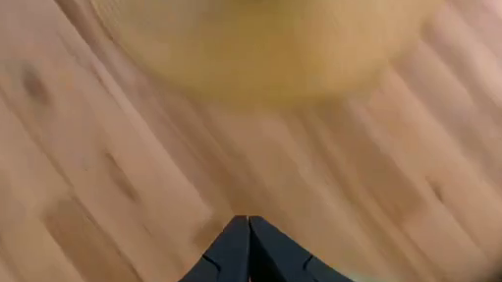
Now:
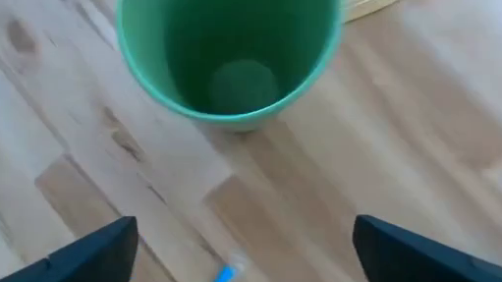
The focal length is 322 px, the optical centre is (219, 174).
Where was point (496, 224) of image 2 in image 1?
[410, 265]
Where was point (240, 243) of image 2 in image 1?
hidden
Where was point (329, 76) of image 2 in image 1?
[293, 145]
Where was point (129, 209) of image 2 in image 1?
[124, 245]
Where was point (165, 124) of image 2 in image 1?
[160, 174]
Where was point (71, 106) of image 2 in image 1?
[79, 154]
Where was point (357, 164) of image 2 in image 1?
[311, 215]
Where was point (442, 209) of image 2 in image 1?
[373, 252]
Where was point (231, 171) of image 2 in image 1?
[213, 216]
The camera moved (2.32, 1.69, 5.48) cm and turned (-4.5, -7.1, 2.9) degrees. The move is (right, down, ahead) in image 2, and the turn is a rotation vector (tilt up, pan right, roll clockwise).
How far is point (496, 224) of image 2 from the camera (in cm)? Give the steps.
In image 1: (410, 265)
Lens distortion: small
Corrected for the turn = (410, 265) rotated by (4.5, 7.1, -2.9) degrees = (468, 234)
Disparity in x = 468 - 496 = -28 px
Pixels from centre = 468 - 219 = 249 px
Depth = (focal length * move right - pixels from centre * move ahead) / disparity = (322 * 2.32 - 249 * 5.48) / (-28) = (747.04 - 1364.52) / (-28) = -617.48 / (-28) = 22.1 cm
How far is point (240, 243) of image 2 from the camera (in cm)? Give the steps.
In image 1: hidden, so can't triangulate
Depth by eye ~ 23.7 cm
